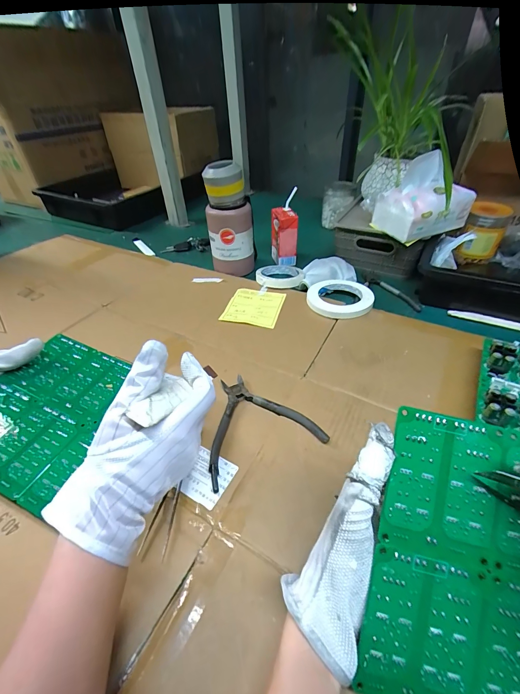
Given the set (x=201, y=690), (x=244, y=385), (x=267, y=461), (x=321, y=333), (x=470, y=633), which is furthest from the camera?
(x=321, y=333)

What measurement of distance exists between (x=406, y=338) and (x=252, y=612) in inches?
15.61

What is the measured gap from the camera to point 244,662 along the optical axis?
0.221 metres

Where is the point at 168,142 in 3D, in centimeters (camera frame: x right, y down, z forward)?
(-20.8, -46.5, 70.4)

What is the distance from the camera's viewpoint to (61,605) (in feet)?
0.622

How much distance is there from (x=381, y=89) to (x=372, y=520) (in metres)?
0.738

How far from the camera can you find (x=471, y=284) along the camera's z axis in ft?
1.619

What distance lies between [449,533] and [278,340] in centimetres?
32.6

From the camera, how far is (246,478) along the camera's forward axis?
12.71 inches

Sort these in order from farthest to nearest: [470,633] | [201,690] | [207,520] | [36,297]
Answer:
[36,297], [207,520], [201,690], [470,633]

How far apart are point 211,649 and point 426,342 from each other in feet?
1.443

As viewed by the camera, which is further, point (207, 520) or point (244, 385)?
point (244, 385)

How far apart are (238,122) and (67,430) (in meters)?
1.159

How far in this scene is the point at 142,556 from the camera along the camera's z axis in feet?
0.888

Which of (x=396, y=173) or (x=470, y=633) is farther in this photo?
(x=396, y=173)

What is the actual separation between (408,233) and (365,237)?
3.67 inches

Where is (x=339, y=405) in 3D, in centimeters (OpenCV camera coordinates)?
(10.0, 7.4, 39.0)

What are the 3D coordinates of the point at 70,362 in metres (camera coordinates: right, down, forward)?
(-0.242, 0.020, 0.395)

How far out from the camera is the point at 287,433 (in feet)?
1.176

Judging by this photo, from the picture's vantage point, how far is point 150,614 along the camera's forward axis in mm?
241

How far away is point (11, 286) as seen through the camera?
62.0 centimetres

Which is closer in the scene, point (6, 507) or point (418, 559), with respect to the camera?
point (418, 559)

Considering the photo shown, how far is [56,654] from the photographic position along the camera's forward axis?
7.02 inches
